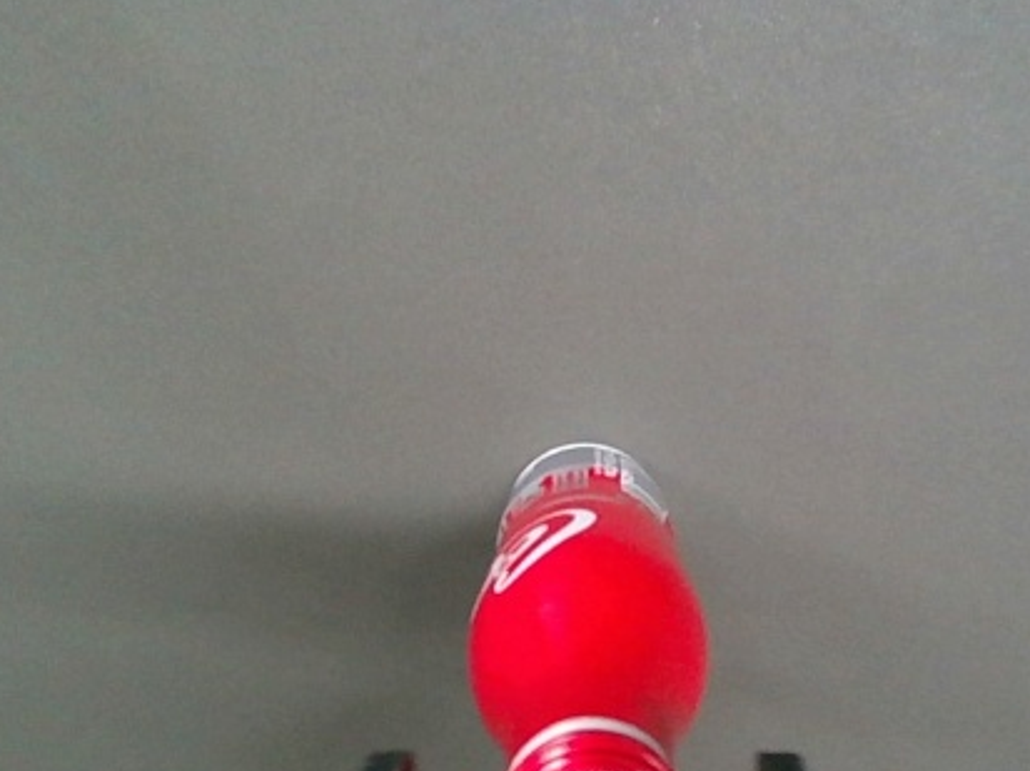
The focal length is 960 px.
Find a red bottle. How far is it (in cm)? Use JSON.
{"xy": [589, 662], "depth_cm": 15.9}
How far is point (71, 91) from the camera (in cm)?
27.1
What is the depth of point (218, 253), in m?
0.282
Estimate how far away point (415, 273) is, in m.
0.288
